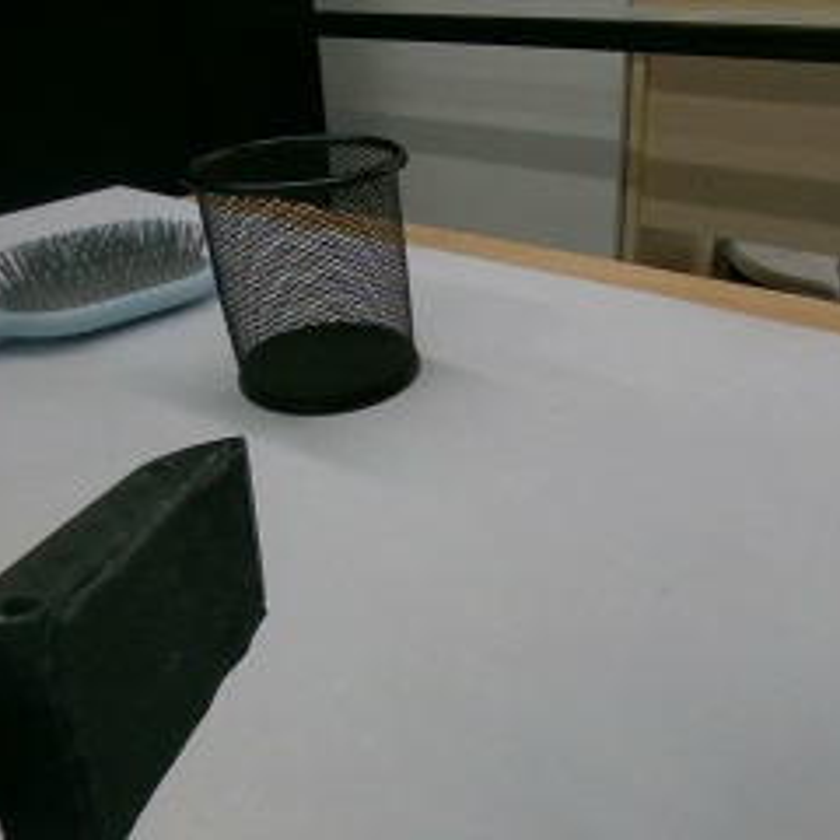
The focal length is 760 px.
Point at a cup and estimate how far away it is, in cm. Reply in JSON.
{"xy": [295, 194], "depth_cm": 27.4}
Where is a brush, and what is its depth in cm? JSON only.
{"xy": [89, 278], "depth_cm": 40.6}
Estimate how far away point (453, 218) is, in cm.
169.6
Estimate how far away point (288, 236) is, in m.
0.28
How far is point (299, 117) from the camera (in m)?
1.50
